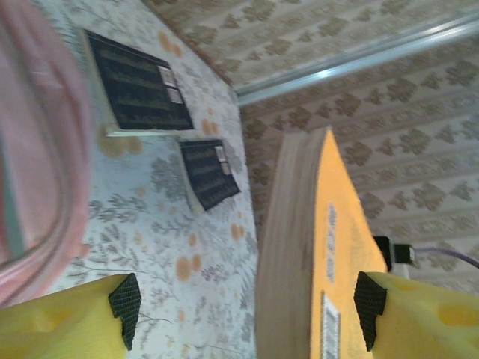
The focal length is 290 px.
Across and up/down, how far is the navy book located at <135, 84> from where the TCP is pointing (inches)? left 6.1 inches, then up 0.6 inches
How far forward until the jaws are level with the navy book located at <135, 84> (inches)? 14.2 inches
